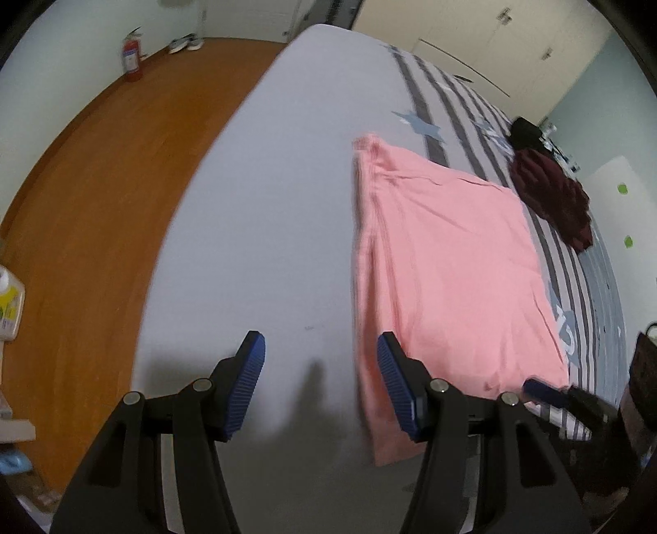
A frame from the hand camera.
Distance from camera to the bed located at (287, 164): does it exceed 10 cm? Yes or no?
Yes.

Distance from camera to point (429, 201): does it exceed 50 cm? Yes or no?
No.

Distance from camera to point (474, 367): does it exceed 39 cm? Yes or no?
No.

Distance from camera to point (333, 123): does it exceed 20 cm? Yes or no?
Yes.

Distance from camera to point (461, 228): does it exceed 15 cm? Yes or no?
Yes.

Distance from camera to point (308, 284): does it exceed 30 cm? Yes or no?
No.

